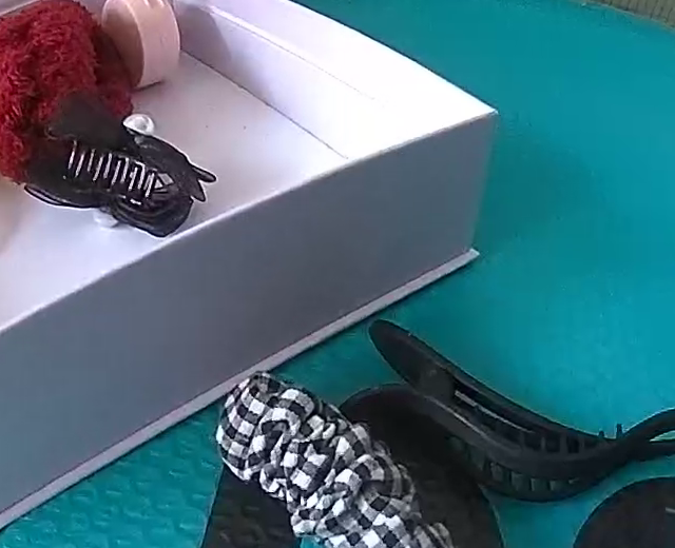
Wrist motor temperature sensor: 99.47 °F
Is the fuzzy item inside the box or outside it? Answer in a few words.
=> Inside the box
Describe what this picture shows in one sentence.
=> An open white box with a red fuzzy item, a pink round object and a black claw clip sits on a teal surface, with a black-and-white checkered scrunchie and a long black hair clip outside it.
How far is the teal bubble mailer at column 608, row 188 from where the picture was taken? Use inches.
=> 10.9 inches
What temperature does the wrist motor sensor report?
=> The wrist motor sensor reports 99.47 °F.
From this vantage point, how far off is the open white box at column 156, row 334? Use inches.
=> 6.1 inches
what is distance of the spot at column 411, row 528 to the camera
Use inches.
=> 5.3 inches
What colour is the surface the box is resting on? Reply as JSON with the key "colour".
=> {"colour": "teal"}
